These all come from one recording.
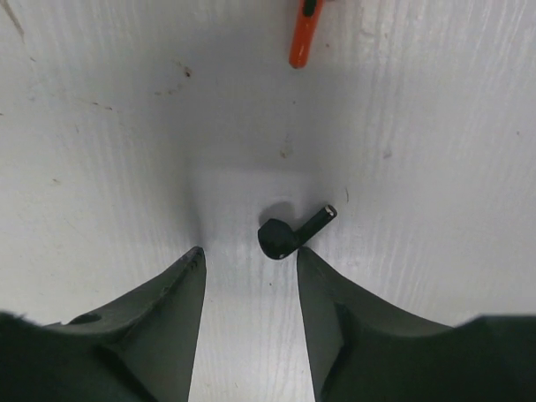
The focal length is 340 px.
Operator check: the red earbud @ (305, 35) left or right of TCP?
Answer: Right
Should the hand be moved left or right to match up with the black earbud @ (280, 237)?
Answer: Right
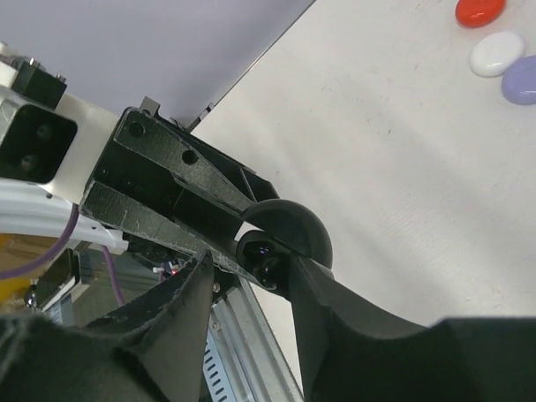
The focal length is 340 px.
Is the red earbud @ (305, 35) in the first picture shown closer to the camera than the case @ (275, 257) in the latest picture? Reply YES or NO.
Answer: YES
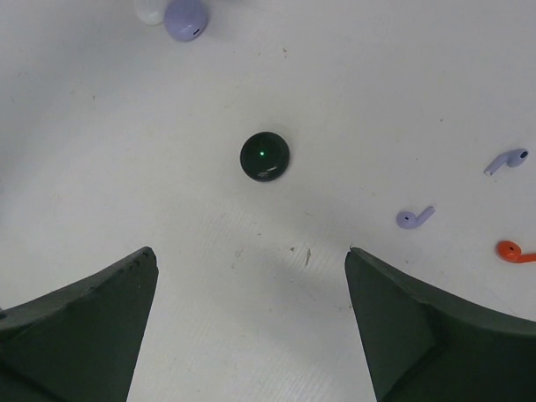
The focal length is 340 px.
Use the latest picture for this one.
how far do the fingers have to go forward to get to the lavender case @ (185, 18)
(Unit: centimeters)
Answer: 32.7 centimeters
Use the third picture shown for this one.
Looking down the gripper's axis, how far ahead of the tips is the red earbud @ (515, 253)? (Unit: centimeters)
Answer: 6.8 centimeters
